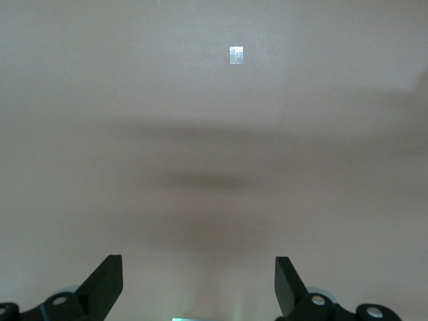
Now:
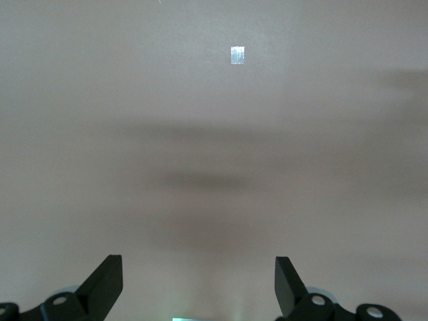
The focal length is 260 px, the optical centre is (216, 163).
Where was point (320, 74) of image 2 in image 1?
[319, 74]
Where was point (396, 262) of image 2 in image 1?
[396, 262]
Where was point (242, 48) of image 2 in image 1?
[241, 48]
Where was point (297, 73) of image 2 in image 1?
[296, 73]
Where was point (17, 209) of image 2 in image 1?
[16, 210]
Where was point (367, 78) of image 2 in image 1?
[366, 78]
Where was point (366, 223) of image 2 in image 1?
[365, 223]
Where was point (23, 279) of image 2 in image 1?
[23, 279]
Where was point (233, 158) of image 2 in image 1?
[232, 158]
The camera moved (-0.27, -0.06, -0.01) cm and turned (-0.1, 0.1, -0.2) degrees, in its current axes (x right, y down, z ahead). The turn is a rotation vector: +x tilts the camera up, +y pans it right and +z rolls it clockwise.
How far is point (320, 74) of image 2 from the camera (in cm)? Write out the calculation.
Same point in image 1: (319, 74)
Lens distortion: small
Corrected for the turn = (319, 74) rotated by (0.1, -0.1, 0.2) degrees = (319, 74)
Shift in x = 319 - 320 = -1 px, too small to triangulate
Depth ≈ 47.8 cm
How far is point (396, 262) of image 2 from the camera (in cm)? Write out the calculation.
Same point in image 1: (396, 262)
Lens distortion: small
Corrected for the turn = (396, 262) rotated by (0.1, -0.1, 0.2) degrees = (395, 262)
Shift in x = 395 - 396 = -1 px, too small to triangulate
Depth ≈ 60.7 cm
